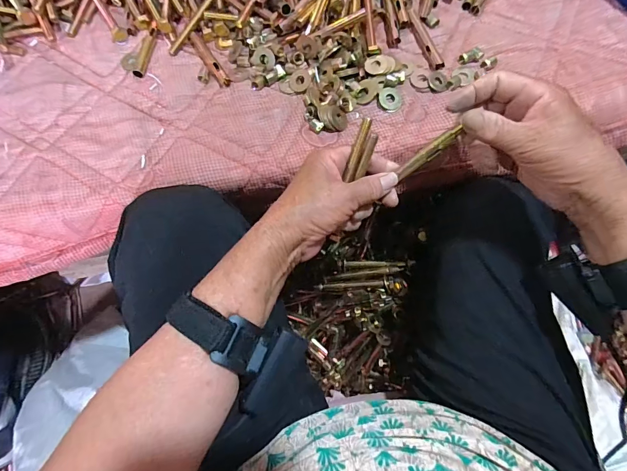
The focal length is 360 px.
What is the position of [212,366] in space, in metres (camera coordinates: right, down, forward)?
(-0.071, 0.092, 0.255)

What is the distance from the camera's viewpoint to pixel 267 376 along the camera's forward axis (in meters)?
0.293

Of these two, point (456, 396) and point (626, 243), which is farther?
point (456, 396)

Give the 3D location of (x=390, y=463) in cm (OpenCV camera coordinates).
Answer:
(5.7, 16.9, 26.8)

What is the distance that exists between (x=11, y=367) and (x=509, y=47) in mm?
914

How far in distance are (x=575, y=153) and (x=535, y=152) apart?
2.6 centimetres

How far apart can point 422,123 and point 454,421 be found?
29.2cm

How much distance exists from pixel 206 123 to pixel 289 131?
90 millimetres

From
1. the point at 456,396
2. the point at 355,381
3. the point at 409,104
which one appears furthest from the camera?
the point at 355,381

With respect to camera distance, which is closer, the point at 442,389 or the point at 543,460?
the point at 543,460

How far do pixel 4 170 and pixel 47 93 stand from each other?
9.8 centimetres

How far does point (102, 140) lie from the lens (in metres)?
0.381

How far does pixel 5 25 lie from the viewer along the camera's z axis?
1.415 feet

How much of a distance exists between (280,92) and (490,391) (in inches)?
14.62

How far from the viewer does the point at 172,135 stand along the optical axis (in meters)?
0.385

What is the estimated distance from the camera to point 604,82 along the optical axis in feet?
1.271

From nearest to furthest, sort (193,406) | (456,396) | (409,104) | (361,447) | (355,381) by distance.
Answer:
(193,406) < (361,447) < (456,396) < (409,104) < (355,381)

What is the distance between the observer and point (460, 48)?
41.5 cm

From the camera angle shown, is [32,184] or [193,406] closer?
[193,406]

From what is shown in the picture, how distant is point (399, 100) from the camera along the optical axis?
393 millimetres

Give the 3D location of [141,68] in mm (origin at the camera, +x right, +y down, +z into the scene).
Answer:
(-198, -192, 417)

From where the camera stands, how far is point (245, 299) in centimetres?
27.1

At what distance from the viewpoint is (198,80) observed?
410 millimetres
